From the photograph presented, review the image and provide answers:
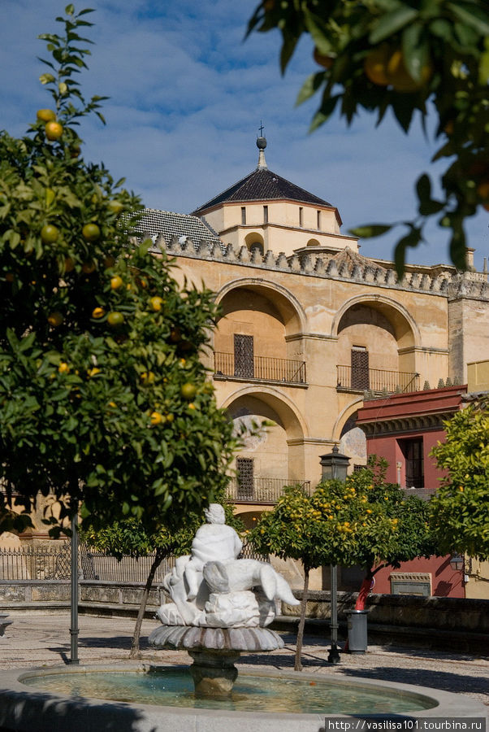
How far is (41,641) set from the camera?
19547mm

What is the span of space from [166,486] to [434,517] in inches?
468

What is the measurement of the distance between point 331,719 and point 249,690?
10.2 ft

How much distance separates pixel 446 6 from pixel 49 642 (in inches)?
730

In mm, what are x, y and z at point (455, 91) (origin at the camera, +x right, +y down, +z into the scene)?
(480, -624, 2420)

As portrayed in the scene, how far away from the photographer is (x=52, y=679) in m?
10.4

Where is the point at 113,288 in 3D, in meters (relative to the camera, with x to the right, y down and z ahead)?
(-0.61, -0.36, 4.90)

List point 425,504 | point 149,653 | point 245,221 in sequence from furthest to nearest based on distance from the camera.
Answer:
point 245,221
point 425,504
point 149,653

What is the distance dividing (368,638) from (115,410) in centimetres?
1629

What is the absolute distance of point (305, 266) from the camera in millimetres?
41469

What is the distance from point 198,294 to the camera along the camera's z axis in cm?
532

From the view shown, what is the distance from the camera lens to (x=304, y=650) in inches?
719

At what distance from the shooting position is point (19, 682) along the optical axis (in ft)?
29.6

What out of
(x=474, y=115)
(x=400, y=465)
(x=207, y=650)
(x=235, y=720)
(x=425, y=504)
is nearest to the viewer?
(x=474, y=115)

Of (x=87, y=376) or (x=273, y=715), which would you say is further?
(x=273, y=715)

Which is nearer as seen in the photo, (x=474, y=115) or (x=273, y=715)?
(x=474, y=115)

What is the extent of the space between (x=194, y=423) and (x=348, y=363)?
38273 mm

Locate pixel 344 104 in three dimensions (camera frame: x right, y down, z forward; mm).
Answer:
(232, -610, 2480)

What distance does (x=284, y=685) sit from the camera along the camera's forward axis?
10.4 meters

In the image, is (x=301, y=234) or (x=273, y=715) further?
(x=301, y=234)

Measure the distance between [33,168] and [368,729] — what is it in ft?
14.8

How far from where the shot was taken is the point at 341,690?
10078 mm

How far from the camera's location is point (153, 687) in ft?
33.8
